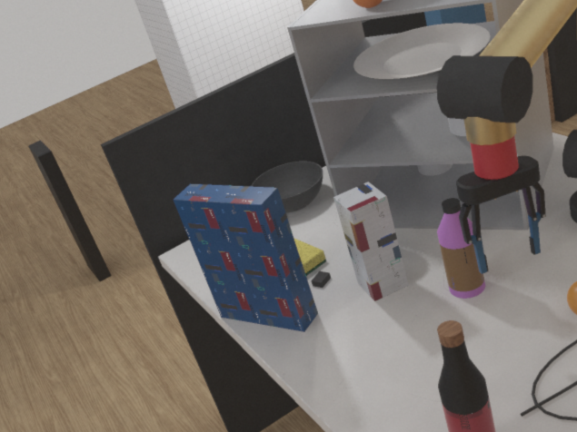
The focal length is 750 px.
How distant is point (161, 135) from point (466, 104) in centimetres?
83.6

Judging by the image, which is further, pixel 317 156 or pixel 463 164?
pixel 317 156

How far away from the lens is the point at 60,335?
2.796 meters

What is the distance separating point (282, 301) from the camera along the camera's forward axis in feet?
4.373

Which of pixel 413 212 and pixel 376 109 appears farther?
pixel 376 109

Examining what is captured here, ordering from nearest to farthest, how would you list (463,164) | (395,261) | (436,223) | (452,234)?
(452,234), (395,261), (436,223), (463,164)

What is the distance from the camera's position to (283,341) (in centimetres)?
134.5

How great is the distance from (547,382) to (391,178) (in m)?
0.726

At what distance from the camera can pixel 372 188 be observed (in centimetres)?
132.5

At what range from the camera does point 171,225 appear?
175.1cm

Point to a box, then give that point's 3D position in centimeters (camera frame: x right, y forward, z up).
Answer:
[248, 254], at (-7.0, 130.5, -6.8)

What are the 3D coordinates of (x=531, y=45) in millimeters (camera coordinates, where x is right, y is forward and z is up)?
(337, 1046, 237)

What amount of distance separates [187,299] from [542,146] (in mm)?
895

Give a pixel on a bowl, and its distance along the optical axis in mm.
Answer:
(293, 183), 1813 mm

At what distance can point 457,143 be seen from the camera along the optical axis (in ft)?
4.809

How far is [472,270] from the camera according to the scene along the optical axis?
1.281 m

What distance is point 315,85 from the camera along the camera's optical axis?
58.50 inches

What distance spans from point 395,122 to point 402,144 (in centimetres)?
11.6

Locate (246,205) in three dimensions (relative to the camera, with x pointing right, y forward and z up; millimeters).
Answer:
(-69, 1235, 17)
